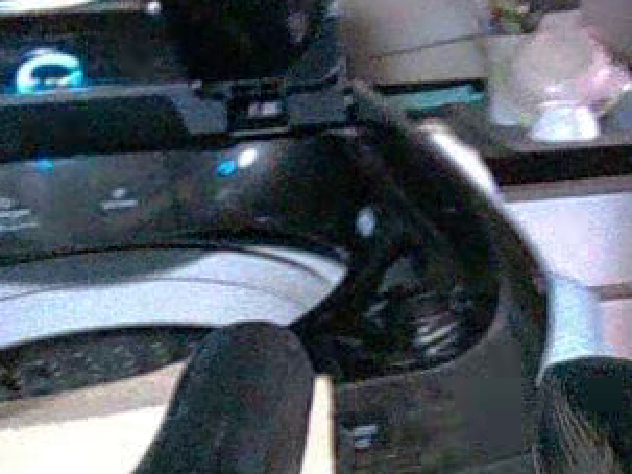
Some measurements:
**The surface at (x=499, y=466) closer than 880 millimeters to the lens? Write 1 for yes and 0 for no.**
1

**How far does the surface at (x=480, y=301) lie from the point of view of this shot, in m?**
0.382 meters.

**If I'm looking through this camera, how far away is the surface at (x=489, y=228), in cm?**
43.0 centimeters.

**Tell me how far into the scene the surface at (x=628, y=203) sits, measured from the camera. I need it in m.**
0.975 meters.

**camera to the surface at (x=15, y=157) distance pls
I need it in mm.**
675 millimeters.

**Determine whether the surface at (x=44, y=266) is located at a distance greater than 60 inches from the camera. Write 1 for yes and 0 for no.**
0

